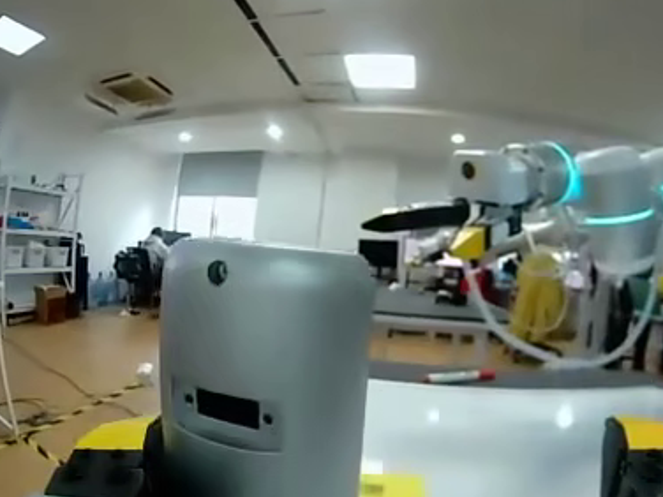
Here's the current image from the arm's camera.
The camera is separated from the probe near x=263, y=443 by 0.06 m.
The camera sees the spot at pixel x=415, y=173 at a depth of 4.84 m.
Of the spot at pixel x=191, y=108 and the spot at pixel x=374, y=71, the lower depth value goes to the spot at pixel x=374, y=71.
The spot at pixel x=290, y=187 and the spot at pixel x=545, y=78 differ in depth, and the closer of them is the spot at pixel x=545, y=78.
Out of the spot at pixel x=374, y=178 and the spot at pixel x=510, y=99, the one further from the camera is the spot at pixel x=374, y=178.
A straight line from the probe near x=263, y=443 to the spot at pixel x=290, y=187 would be 5.14 m long.
